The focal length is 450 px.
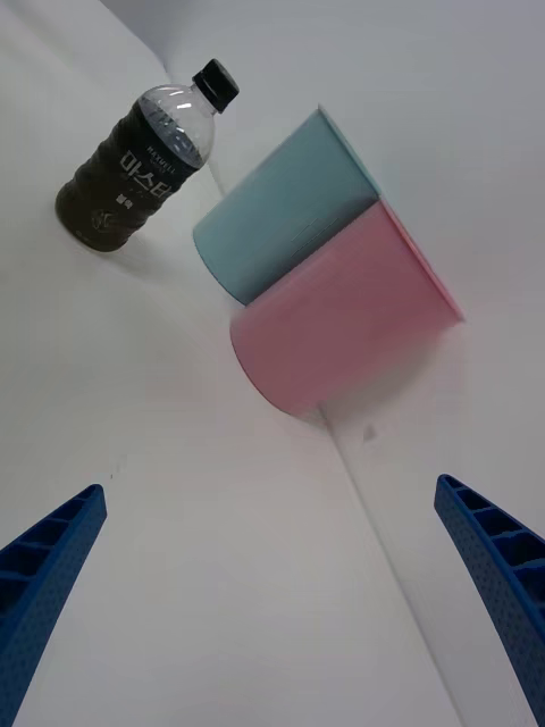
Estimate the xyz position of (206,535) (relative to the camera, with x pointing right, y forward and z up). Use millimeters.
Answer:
(-45, 325, -123)

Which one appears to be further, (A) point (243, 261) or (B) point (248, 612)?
(A) point (243, 261)

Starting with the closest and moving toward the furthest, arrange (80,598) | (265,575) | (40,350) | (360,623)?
(80,598), (40,350), (265,575), (360,623)

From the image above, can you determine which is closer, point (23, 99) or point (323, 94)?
point (23, 99)

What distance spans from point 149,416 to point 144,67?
79.2cm

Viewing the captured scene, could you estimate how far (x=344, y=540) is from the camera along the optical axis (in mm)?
482

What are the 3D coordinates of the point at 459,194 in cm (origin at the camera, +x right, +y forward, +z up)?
(24.5, 56.6, 22.0)

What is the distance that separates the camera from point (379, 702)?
0.380m

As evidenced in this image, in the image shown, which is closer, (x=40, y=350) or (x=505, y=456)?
(x=40, y=350)

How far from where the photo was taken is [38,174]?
396 millimetres

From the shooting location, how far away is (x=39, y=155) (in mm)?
414

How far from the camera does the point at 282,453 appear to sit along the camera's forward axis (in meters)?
0.475

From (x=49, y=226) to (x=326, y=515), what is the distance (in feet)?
1.270

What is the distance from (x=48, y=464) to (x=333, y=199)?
0.407 metres

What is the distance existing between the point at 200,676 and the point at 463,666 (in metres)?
0.365

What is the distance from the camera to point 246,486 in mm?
396

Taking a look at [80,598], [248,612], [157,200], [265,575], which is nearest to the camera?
[80,598]

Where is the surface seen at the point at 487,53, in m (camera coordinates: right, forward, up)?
(0.286, 0.573, 0.407)

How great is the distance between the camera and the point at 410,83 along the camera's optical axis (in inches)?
24.66

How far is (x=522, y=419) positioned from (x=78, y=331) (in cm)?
45.8

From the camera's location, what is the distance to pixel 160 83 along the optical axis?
0.859 metres

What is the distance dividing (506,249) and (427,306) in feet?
0.582

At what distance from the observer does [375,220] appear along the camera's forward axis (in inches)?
17.47
